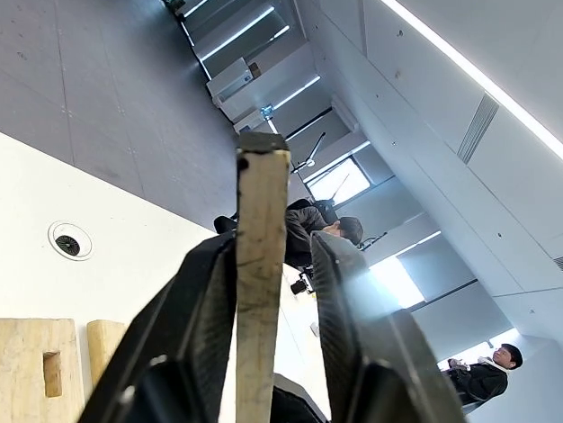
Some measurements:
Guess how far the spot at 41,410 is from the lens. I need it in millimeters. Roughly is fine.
around 203 millimetres

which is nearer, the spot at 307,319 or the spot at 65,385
the spot at 65,385

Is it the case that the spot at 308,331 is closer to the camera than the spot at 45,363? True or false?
false

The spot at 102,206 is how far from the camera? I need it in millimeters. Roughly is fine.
around 428 millimetres

